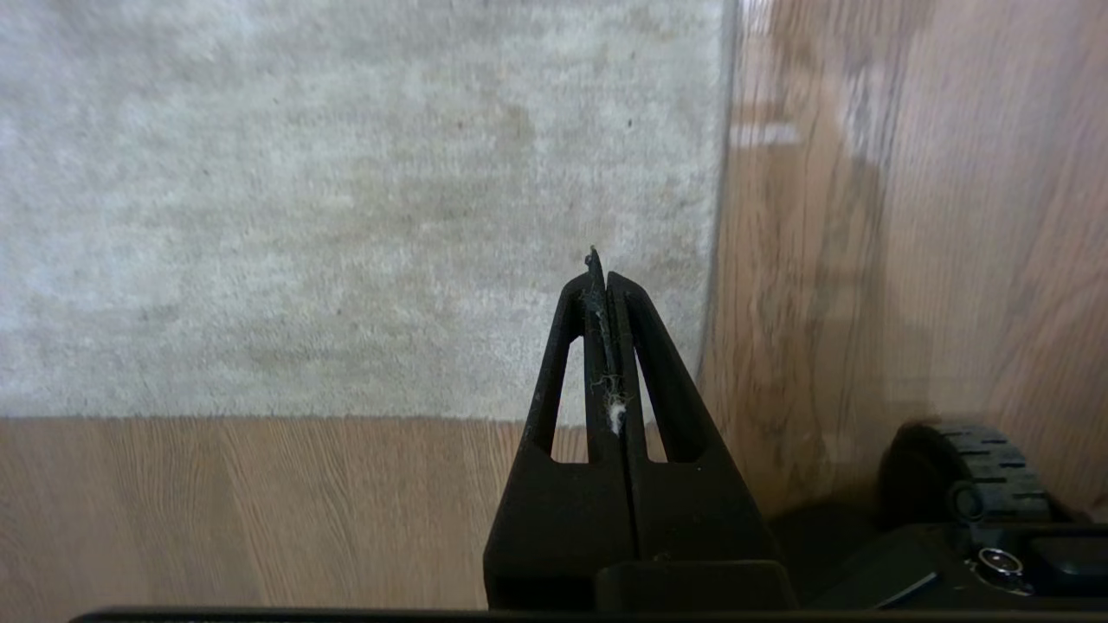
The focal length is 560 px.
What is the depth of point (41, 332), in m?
0.547
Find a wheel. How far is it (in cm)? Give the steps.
Location: (956, 477)
Edges: (879, 476), (1033, 470)
Apparent size = √((1033 − 879)² + (476 − 470)²) = 154 px
Physical size ≈ 12.8 cm
Depth = focal length × physical size ÷ apparent size = 560 × 12.8 ÷ 154 = 46.5 cm
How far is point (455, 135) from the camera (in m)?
0.465
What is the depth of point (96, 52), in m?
0.455
